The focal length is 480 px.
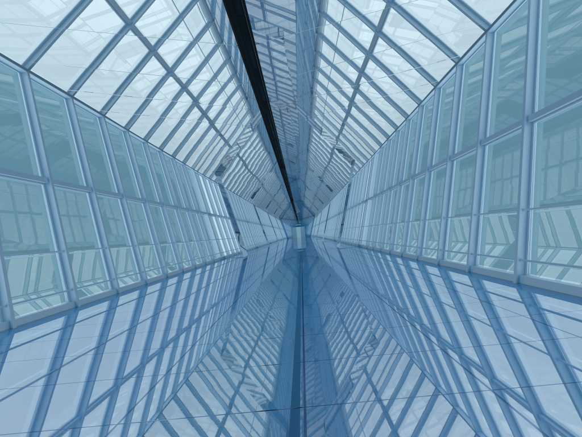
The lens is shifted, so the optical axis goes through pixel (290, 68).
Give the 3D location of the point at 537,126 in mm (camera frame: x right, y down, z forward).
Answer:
(17054, 3977, 33230)

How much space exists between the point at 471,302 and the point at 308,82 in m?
5.20

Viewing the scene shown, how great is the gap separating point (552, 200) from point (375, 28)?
28.3m

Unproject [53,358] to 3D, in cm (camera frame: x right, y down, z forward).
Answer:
(-215, 263, 436)

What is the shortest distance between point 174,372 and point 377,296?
368 centimetres

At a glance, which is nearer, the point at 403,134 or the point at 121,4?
the point at 121,4

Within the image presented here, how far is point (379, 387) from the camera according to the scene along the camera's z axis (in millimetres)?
2795

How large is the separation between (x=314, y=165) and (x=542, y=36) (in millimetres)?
26632

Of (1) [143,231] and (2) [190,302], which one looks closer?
(2) [190,302]

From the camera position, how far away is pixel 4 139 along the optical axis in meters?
36.5

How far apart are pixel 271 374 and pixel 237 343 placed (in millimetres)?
1165

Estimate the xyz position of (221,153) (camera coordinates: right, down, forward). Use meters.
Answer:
(-2.60, 3.20, 18.13)

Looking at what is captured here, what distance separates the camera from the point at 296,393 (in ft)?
9.26

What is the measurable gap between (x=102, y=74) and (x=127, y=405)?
737 cm

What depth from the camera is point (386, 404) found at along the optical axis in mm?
2519

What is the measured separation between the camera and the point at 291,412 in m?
2.53

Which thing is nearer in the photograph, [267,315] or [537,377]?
[537,377]

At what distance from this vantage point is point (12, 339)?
556 cm

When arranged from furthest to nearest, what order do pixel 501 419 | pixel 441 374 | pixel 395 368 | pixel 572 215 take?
pixel 572 215 > pixel 395 368 > pixel 441 374 > pixel 501 419

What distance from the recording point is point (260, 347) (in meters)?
4.08

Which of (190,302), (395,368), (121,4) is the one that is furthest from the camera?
(190,302)

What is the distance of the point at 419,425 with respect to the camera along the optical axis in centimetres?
223

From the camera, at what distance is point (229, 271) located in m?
14.3
